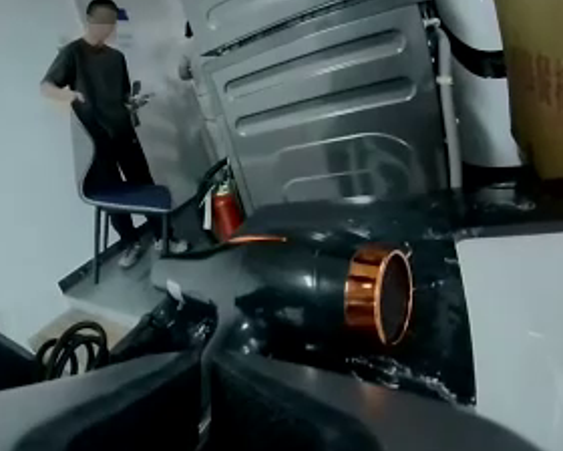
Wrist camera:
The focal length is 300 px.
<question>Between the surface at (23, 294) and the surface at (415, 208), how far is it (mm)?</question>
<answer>Approximately 1943 mm.</answer>
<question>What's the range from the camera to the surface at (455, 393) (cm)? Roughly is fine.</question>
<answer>Somewhere near 16 cm.</answer>
